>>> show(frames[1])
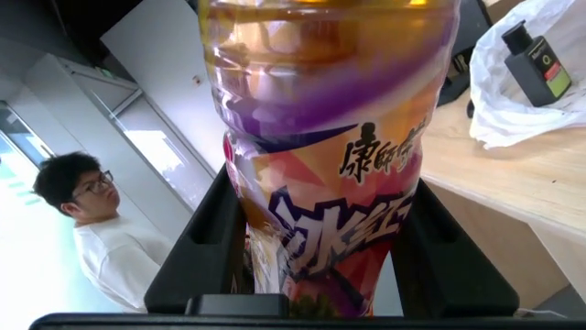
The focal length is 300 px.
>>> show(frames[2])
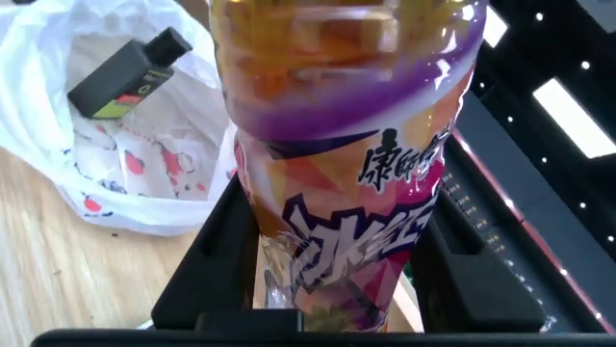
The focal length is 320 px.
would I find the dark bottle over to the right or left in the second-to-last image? Right
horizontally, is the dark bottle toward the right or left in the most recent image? Left
